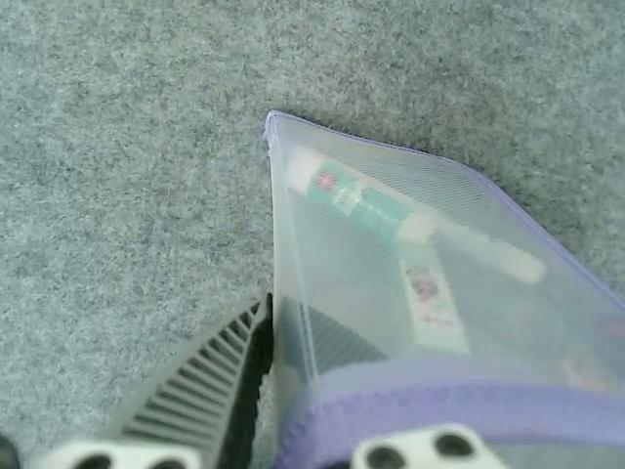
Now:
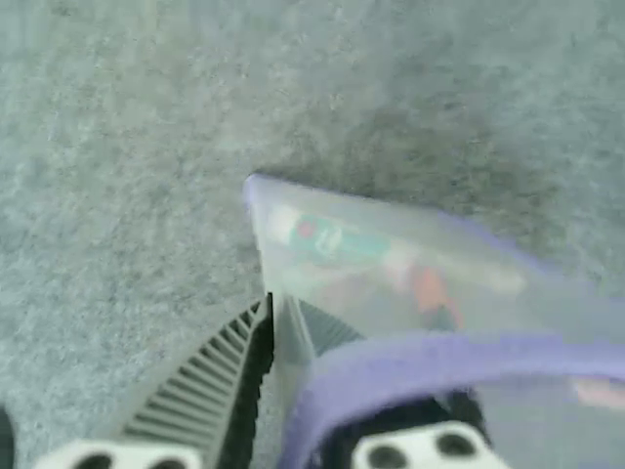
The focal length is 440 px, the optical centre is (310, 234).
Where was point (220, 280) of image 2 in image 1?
[261, 229]
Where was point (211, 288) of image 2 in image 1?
[251, 237]
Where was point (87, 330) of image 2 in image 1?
[118, 272]
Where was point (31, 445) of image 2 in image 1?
[52, 389]
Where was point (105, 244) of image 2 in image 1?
[144, 182]
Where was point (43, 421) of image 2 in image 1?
[66, 366]
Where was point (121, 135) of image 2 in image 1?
[168, 65]
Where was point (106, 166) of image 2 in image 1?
[150, 98]
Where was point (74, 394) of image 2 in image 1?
[101, 339]
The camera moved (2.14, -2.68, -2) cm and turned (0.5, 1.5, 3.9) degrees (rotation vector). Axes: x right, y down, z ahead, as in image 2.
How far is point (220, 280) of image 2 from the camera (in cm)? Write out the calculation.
Match in image 1: (261, 229)
Lens distortion: small
Corrected for the turn = (261, 229) rotated by (-0.5, -1.5, -3.9) degrees = (249, 237)
Shift in y = 237 - 280 = -43 px
Pixels from centre = 237 - 234 = 3 px
Depth = (focal length * move down - pixels from centre * move ahead) / shift = (440 * (-2.68) - 3 * (-2)) / (-43) = (-1179.2 - (-6)) / (-43) = -1173.2 / (-43) = 27.3 cm
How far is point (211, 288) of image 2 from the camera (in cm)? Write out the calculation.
Match in image 1: (251, 237)
Lens distortion: small
Corrected for the turn = (251, 237) rotated by (-0.5, -1.5, -3.9) degrees = (240, 245)
Shift in y = 245 - 288 = -43 px
Pixels from centre = 245 - 234 = 11 px
Depth = (focal length * move down - pixels from centre * move ahead) / shift = (440 * (-2.68) - 11 * (-2)) / (-43) = (-1179.2 - (-22)) / (-43) = -1157.2 / (-43) = 26.9 cm
